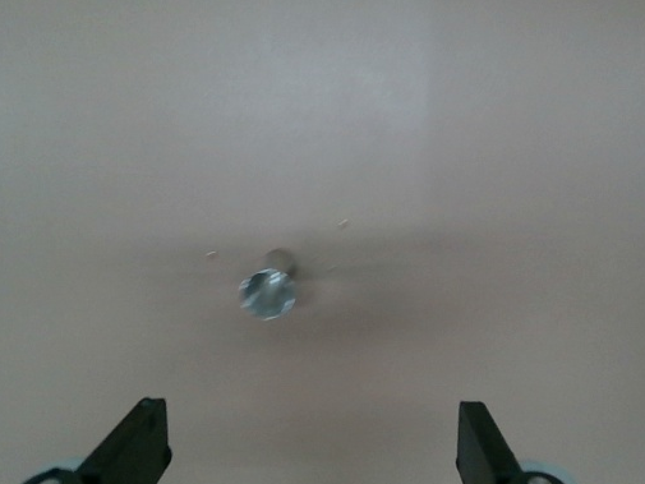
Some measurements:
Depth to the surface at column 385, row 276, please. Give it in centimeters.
58.4 cm

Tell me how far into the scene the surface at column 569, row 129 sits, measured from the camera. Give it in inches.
21.5 in

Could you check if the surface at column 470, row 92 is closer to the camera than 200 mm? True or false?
false

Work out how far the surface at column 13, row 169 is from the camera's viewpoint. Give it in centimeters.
56.1 cm

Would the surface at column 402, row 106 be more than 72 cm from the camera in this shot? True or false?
false

